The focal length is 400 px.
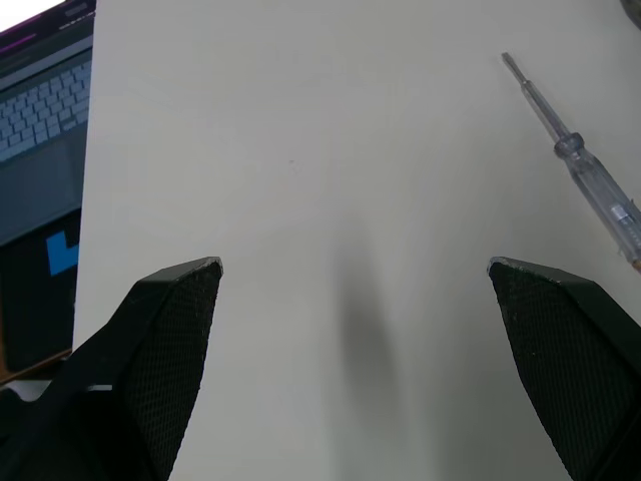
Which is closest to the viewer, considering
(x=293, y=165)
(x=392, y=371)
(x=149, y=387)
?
(x=149, y=387)

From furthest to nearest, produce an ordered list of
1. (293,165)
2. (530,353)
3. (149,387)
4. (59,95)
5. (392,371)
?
(59,95)
(293,165)
(392,371)
(530,353)
(149,387)

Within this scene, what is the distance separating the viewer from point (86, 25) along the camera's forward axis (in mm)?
477

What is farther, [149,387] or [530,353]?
[530,353]

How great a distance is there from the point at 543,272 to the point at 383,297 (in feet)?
0.312

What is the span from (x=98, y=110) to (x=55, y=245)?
0.836ft

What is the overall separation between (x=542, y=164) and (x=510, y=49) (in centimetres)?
7.3

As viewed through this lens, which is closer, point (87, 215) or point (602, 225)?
point (602, 225)

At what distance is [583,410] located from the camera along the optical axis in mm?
65

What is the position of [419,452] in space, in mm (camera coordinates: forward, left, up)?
(145, -36, -79)

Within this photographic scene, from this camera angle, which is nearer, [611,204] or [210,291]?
[210,291]

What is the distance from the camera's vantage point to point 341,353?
0.165 m

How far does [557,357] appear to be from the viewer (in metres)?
0.072

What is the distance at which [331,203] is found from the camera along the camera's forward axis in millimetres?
194

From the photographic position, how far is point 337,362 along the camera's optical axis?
0.164 metres

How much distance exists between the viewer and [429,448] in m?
0.144

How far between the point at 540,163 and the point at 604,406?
14.7cm

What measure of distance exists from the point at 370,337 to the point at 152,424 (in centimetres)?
11.5

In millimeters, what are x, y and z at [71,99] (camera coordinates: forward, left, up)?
(479, 307, 171)

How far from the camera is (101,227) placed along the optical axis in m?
0.217

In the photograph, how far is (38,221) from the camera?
0.435m

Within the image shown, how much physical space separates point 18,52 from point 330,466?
0.606 m

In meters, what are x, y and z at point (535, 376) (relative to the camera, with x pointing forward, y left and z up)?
(0.080, -0.044, -0.028)
